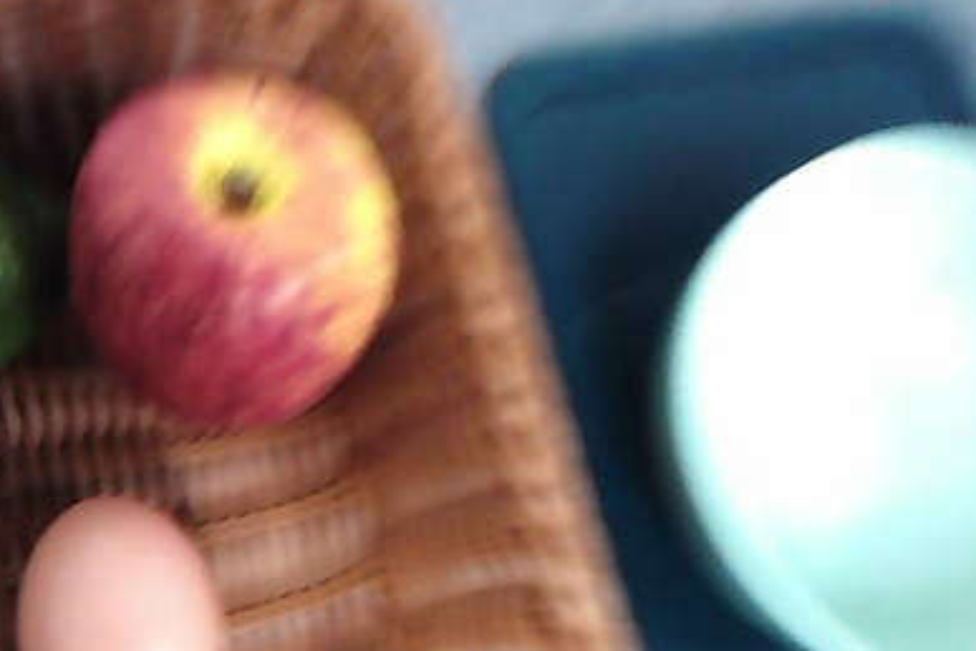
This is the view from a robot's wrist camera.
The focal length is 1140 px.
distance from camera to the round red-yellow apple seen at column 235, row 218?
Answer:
22.3 cm
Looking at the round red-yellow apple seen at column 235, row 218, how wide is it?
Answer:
6.6 cm
